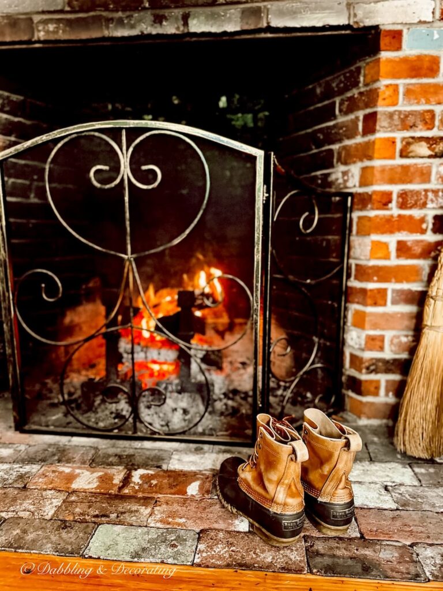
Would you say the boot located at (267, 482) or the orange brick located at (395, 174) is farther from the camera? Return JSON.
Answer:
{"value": "orange brick"}
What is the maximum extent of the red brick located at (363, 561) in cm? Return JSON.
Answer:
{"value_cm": 20.7}
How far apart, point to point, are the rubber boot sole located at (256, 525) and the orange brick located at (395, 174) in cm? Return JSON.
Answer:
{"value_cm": 86.9}
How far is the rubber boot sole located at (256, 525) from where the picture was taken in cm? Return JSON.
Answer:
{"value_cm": 93.5}
